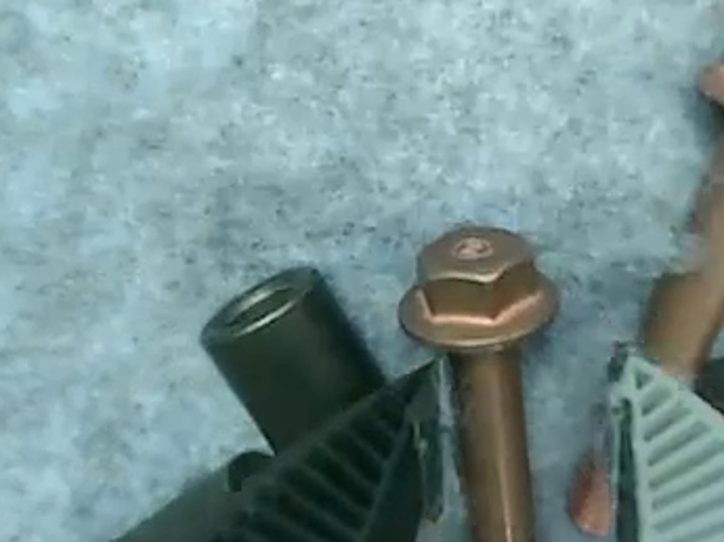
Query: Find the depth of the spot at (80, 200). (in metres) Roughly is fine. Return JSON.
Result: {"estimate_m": 0.13}
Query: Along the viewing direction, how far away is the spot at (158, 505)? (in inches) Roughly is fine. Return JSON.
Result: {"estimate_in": 6}
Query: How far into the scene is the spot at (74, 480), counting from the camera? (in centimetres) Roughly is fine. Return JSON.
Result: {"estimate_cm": 15}
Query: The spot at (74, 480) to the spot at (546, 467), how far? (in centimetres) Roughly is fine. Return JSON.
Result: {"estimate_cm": 7}
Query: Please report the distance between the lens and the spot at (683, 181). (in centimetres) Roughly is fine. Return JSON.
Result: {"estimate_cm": 12}
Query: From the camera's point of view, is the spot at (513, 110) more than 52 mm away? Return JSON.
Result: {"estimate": true}
